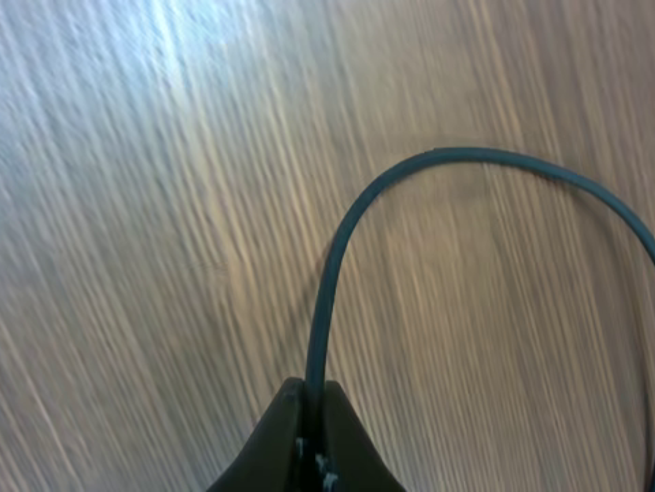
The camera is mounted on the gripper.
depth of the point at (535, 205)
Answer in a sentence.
Along the camera's viewing axis, the point at (535, 205) is 0.164 meters out.
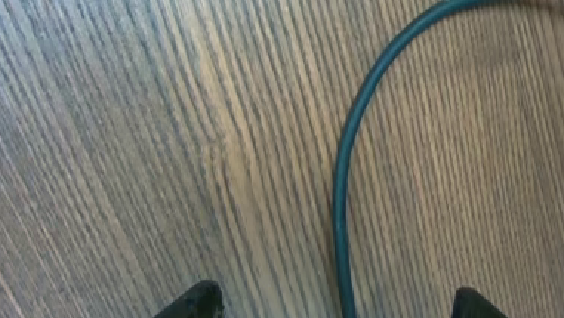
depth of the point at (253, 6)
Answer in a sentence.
Along the camera's viewing axis, the point at (253, 6) is 0.130 meters out.
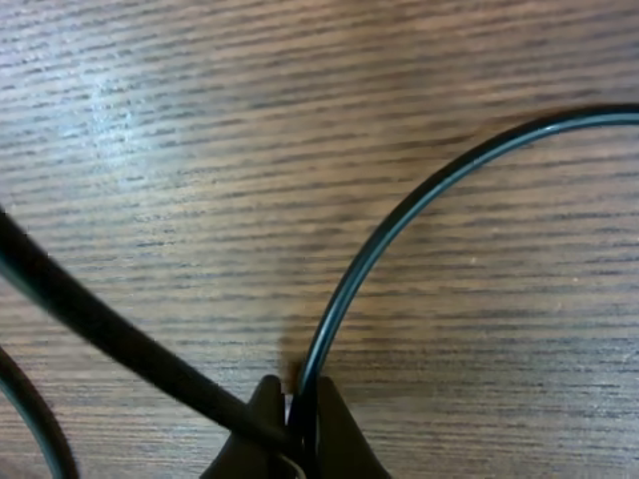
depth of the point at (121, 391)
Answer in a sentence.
Along the camera's viewing axis, the point at (121, 391) is 0.108 meters out.
